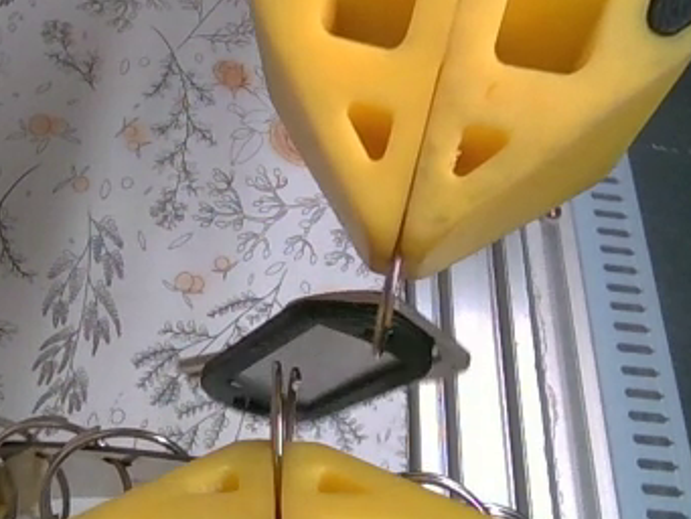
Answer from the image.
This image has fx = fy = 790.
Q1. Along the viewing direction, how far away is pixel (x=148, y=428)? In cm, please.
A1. Depth: 33.7 centimetres.

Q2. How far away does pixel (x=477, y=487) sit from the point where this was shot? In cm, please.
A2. Looks like 35.8 centimetres.

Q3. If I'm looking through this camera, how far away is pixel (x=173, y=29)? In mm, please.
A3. Maybe 438 millimetres.

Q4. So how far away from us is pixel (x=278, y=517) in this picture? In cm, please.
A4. That's 7.4 centimetres.

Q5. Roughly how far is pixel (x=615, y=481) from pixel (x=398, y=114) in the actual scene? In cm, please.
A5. 32.8 centimetres or so.

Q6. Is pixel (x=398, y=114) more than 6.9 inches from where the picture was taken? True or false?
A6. False

